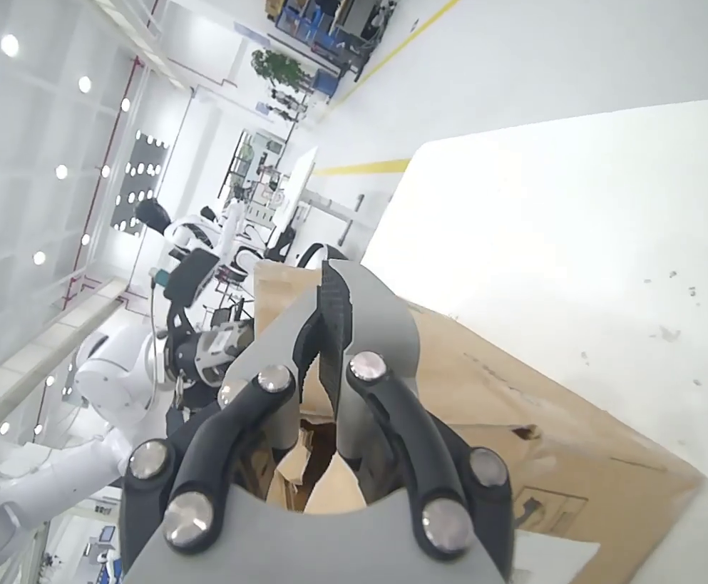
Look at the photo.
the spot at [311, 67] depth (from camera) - 19 ft
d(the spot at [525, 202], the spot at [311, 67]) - 22 ft
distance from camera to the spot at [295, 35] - 17 ft
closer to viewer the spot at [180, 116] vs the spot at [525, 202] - The spot at [525, 202]
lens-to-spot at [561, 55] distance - 4 ft
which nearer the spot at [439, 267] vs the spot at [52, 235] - The spot at [439, 267]
